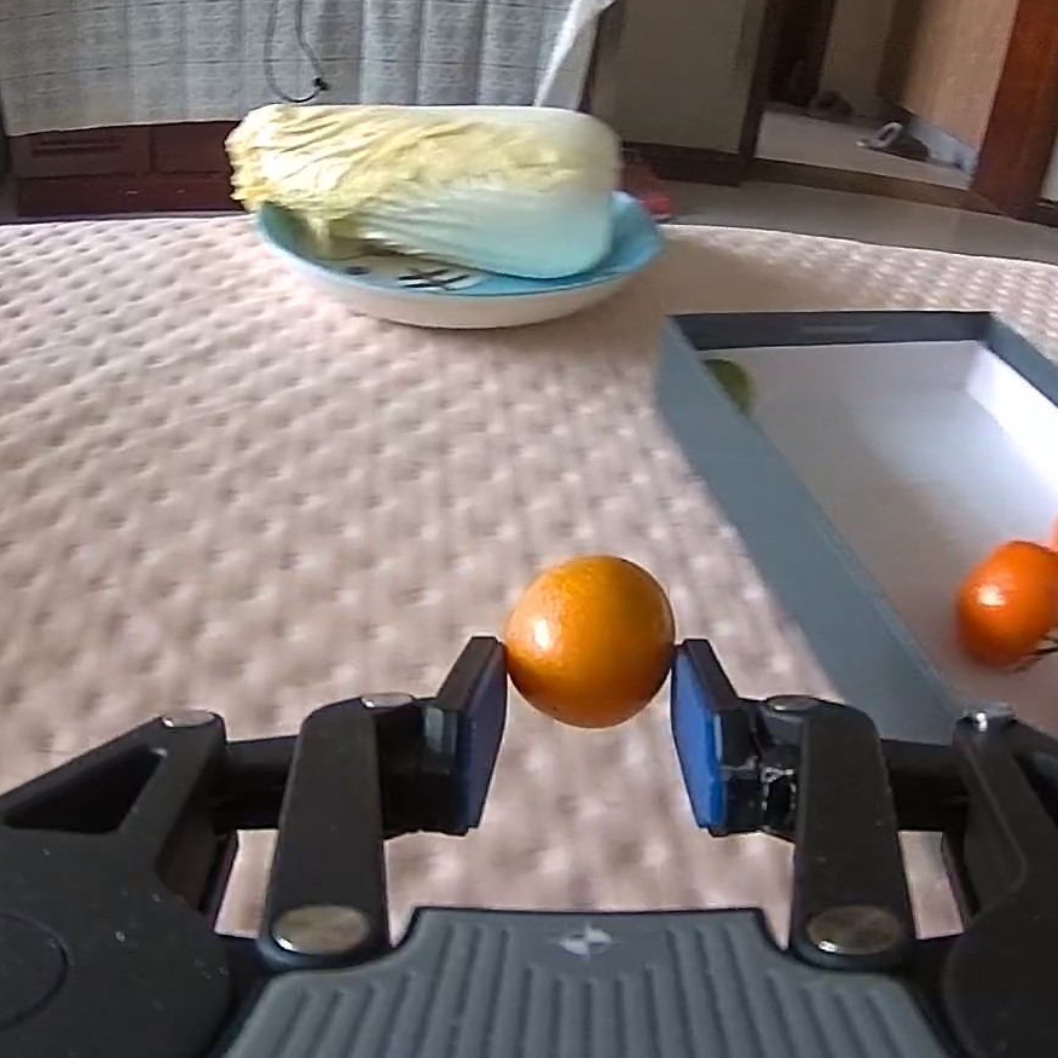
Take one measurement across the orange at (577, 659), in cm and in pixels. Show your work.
Physical span ≈ 3.0 cm
Opposite edges: (543, 712), (640, 567)
Apparent span = √((640 − 543)² + (712 − 567)²) = 174 px
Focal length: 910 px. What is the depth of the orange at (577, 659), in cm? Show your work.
Depth = focal length × physical span / apparent span = 910 × 3.0 / 174 = 15.7 cm
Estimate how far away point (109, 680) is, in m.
0.218
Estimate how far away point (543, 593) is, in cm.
15.5
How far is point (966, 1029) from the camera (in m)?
0.047
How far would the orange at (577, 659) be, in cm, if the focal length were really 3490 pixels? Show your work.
Depth = focal length × physical span / apparent span = 3490 × 3.0 / 174 = 60.2 cm
